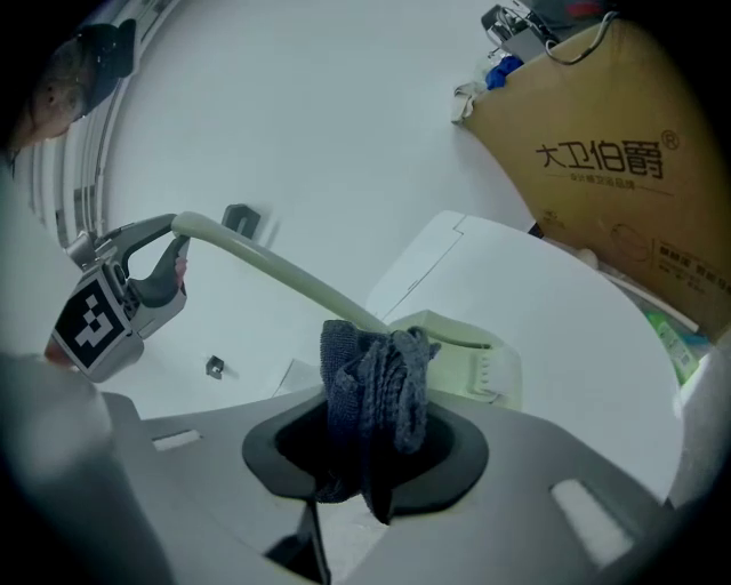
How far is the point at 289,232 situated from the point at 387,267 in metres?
0.409

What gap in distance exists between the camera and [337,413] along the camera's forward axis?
0.238 feet

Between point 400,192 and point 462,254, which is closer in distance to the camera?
point 462,254

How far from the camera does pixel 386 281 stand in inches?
21.40

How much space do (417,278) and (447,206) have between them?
36.2cm

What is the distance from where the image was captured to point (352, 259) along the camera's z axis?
664 millimetres

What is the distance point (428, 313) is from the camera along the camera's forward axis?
15.1cm

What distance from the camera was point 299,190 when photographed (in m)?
0.525

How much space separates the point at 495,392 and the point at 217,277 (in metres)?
1.044

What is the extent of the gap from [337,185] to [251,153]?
349mm

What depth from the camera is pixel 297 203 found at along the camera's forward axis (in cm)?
55.0

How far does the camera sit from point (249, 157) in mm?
445

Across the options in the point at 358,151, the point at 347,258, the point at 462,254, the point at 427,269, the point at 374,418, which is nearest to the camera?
the point at 374,418

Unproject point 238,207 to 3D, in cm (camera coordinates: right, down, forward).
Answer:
(-47.1, -33.2, 50.1)

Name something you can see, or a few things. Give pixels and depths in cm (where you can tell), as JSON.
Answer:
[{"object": "brush handle", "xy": [284, 275]}, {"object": "bunched dark blue-grey cloth", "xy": [372, 383], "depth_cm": 7.6}]

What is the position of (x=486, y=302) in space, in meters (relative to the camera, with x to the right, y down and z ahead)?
(0.170, 0.006, 0.218)

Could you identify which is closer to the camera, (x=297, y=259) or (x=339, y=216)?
(x=339, y=216)

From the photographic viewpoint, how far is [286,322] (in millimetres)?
832
